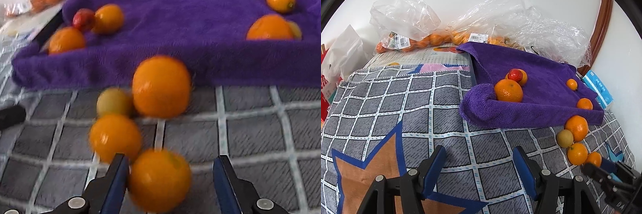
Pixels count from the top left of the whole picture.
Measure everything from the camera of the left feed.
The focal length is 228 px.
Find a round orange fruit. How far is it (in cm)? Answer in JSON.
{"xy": [160, 180], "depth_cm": 9.8}
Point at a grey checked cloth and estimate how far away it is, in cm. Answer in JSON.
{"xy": [296, 125], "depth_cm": 13.5}
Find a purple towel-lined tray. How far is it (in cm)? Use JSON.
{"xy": [204, 73], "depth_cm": 16.4}
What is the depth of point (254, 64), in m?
0.15
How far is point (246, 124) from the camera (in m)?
0.14
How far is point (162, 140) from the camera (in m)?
0.15
